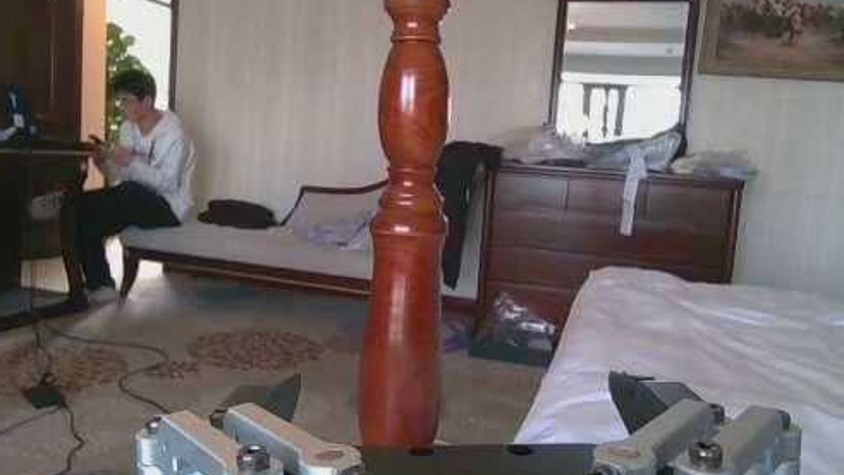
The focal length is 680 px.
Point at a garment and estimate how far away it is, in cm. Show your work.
Pixel: (164, 154)
Endpoints: (120, 135), (191, 174)
Size in pixels = sqrt((191 - 120)^2 + (174 - 135)^2) = 81 px
True size ≈ 43.3 cm
Depth = focal length * true size / size in pixels = 680 * 43.3 / 81 = 363.5 cm
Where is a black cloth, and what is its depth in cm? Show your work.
Pixel: (126, 205)
Endpoints: (80, 255), (151, 191)
Size in pixels = sqrt((151 - 80)^2 + (255 - 191)^2) = 96 px
True size ≈ 47.9 cm
Depth = focal length * true size / size in pixels = 680 * 47.9 / 96 = 339.3 cm
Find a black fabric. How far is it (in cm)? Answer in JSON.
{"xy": [461, 157], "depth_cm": 305.6}
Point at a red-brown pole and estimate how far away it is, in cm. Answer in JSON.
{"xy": [401, 360], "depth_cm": 76.0}
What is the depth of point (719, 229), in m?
3.061
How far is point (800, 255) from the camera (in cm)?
342.0
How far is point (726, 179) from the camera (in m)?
3.028
